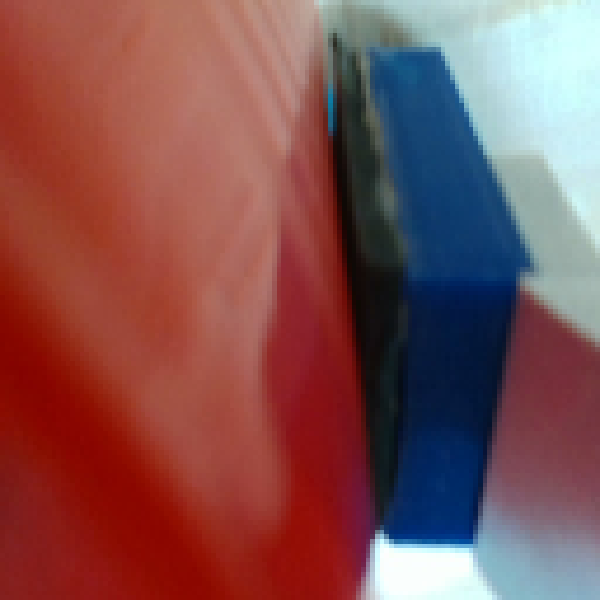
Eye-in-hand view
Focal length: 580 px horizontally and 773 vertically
Compute the norm of the vector from pixel x=480, y=77 to pixel x=494, y=110.
A: 2.7 centimeters
B: 1.3 centimeters
B

Compute the norm of the vector from pixel x=508, y=96 to pixel x=466, y=53. (in centimeters)
2.4 centimeters

Compute the norm of the vector from pixel x=513, y=49 to pixel x=508, y=49. (in centimeters)
0.2 centimeters

Estimate the camera's range to pixel x=508, y=96.
A: 11.2 centimeters
B: 24.7 centimeters
C: 16.7 centimeters
B

Give the depth of pixel x=480, y=77 relative to the camera.
A: 39.0 centimeters
B: 24.3 centimeters
C: 15.2 centimeters
D: 9.5 centimeters
B

